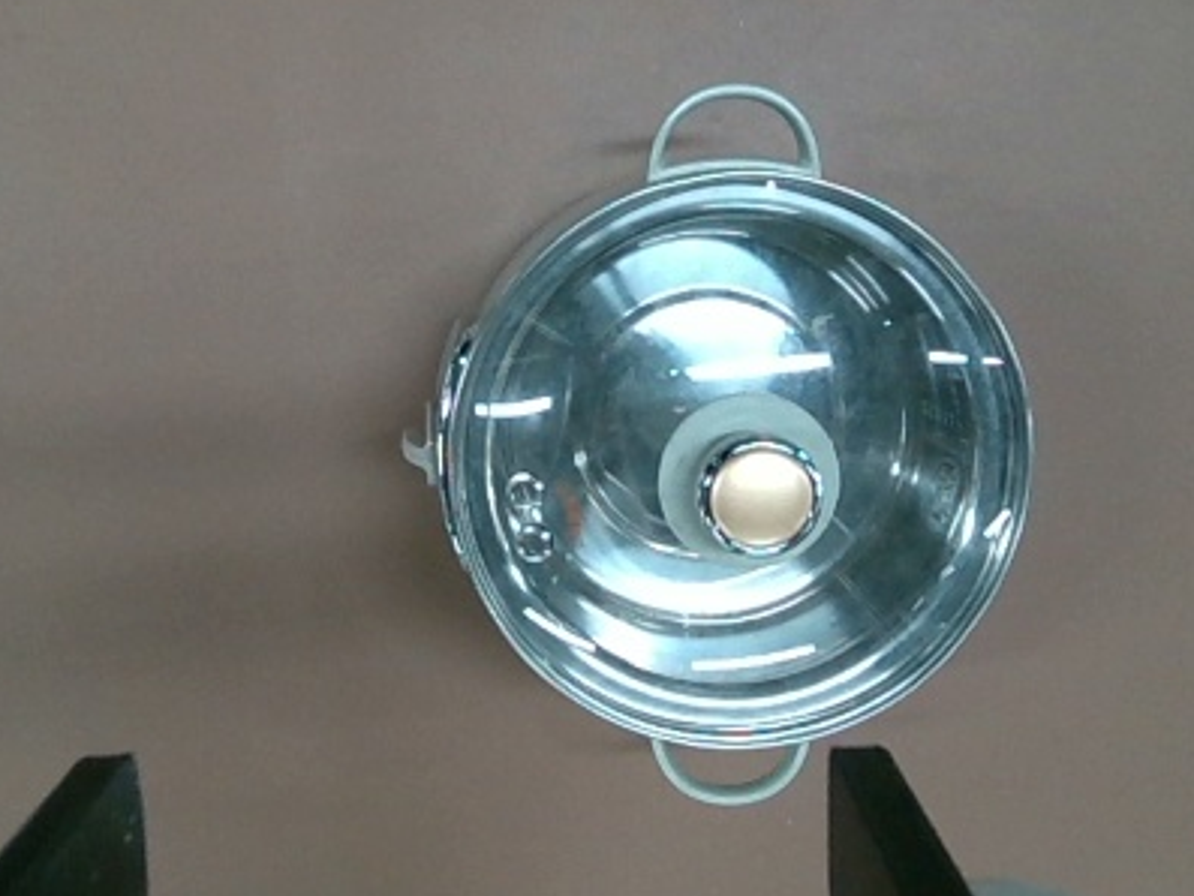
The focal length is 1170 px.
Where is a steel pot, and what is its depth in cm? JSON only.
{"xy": [726, 440], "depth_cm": 43.7}
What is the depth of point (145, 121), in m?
0.592
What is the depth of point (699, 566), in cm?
55.6
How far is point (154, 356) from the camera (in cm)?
60.3
